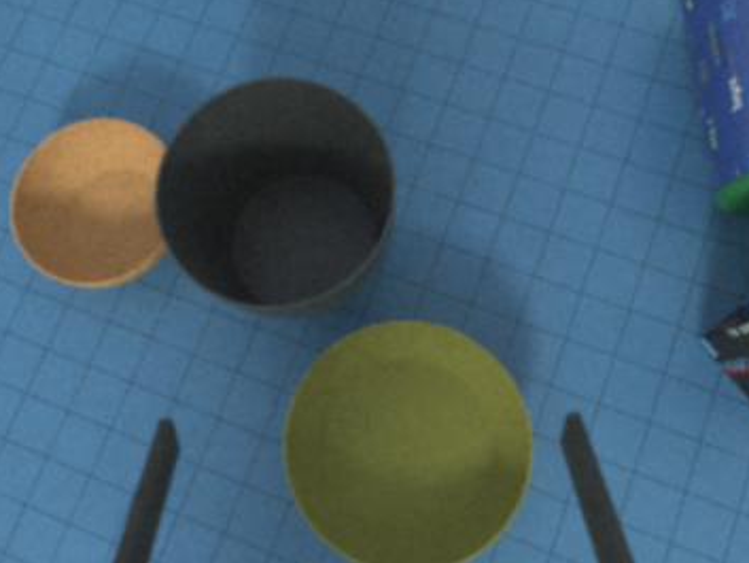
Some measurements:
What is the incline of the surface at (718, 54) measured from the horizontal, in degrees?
72°

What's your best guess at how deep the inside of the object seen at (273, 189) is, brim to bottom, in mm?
75 millimetres

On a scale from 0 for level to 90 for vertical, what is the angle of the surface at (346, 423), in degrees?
0°

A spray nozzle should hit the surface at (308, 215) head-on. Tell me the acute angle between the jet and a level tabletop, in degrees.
90°

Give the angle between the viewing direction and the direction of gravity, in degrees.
13°

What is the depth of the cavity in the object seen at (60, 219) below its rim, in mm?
25 millimetres

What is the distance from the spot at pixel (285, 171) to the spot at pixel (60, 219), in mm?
115 millimetres

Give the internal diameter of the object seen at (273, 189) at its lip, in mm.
89 millimetres

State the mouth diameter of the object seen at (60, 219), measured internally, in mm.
79 millimetres

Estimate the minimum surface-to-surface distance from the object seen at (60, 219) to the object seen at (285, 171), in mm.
14 millimetres

